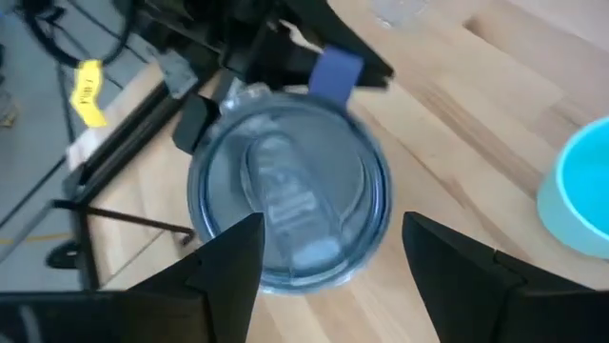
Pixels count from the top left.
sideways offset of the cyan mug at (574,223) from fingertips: Right by 0.160 m
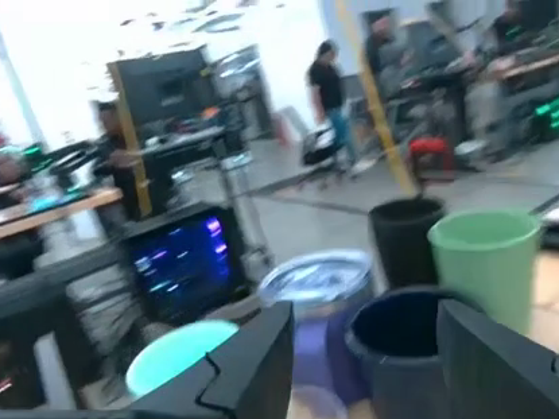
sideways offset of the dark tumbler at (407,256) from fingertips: Right by 0.062 m
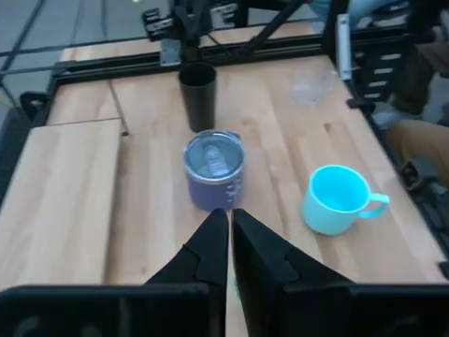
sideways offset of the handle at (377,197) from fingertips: Right by 0.250 m
